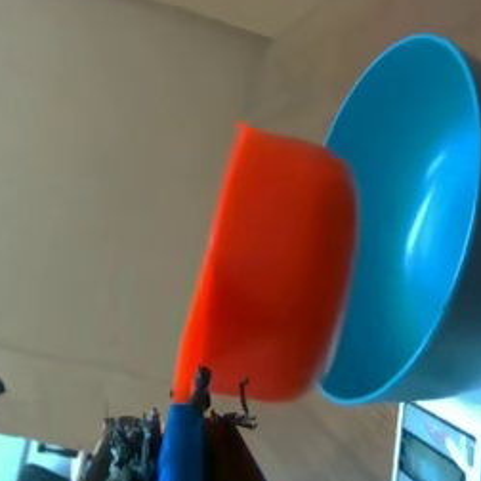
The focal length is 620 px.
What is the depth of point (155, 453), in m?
0.078
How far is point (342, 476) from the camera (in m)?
0.433
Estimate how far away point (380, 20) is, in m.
0.564
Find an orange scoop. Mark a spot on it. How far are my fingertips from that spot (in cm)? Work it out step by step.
Where the fingertips would meet: pixel (193, 452), depth ≈ 9.5 cm
Orange scoop: pixel (279, 258), depth ≈ 12.4 cm
Forward = object depth − fingertip depth = 12.4 − 9.5 = 2.9 cm
Right of the fingertips ≈ 1.7 cm
Down from the fingertips ≈ -2.8 cm
Total distance = √(forward² + right² + down²) = √(2.9² + 1.7² + (-2.8)²) = 4.4 cm
